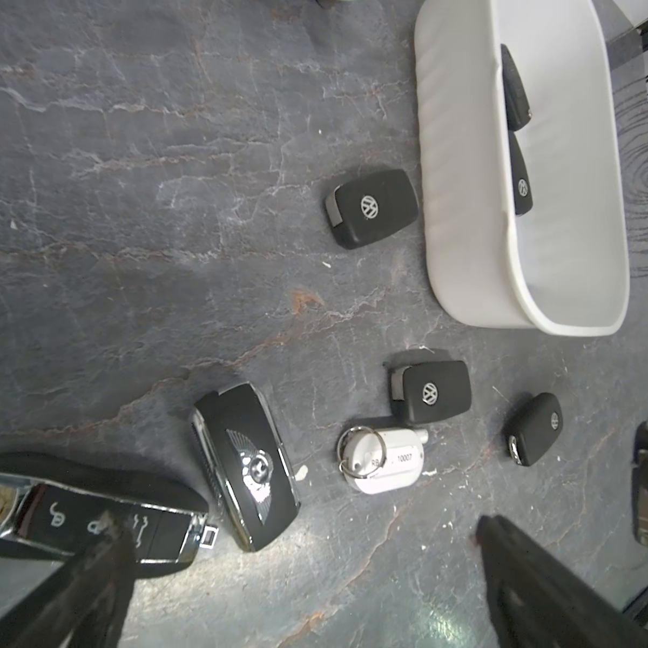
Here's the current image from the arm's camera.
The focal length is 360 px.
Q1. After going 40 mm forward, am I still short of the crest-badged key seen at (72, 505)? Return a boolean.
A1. false

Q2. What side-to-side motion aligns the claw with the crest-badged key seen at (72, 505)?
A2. For the crest-badged key seen at (72, 505): 75 mm left.

